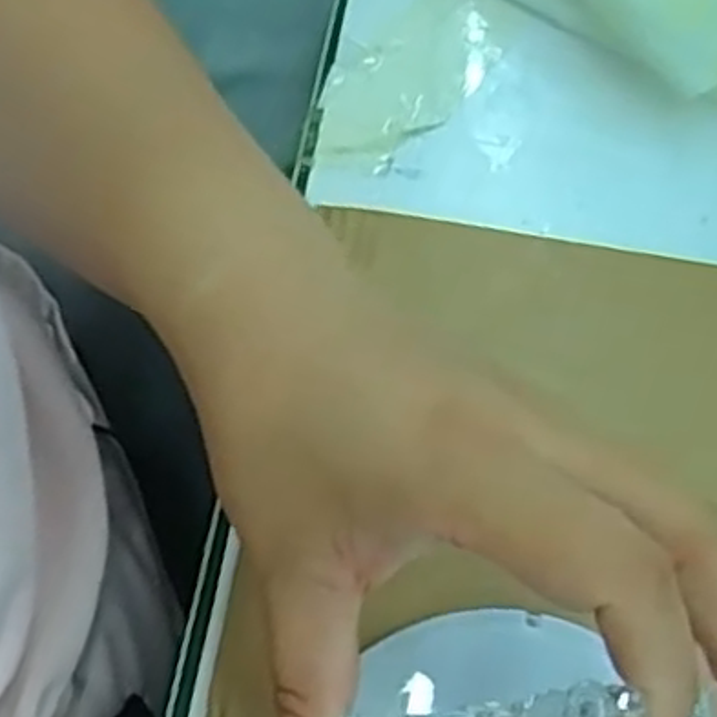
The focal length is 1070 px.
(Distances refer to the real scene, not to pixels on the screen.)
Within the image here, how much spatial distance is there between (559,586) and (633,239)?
0.20 metres

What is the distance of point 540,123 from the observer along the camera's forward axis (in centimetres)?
39.7

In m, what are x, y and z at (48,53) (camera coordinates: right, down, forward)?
(-0.092, -0.091, 0.315)

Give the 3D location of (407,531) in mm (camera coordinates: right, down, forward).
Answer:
(10, 35, 217)

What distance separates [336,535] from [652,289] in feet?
0.66

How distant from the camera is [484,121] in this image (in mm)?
397

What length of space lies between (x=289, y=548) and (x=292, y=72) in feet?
1.37

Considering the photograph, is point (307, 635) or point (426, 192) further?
point (426, 192)

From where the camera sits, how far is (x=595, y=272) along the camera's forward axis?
0.38 metres

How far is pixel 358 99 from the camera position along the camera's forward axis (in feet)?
1.31

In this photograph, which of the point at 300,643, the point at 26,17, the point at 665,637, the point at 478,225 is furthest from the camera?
the point at 478,225

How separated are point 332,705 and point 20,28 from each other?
214mm

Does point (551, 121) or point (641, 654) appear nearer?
point (641, 654)

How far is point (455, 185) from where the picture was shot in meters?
0.39

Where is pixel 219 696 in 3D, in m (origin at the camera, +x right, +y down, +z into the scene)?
(-0.039, 0.095, 0.311)

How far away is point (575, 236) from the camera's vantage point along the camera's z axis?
37.4 cm

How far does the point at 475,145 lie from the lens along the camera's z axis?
15.44 inches

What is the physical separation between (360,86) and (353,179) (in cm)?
4.5

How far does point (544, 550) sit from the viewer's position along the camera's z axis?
206 millimetres

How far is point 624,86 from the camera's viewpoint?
1.326 feet

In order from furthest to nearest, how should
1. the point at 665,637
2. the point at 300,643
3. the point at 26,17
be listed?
the point at 26,17
the point at 300,643
the point at 665,637

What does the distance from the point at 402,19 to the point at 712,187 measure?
0.14 meters
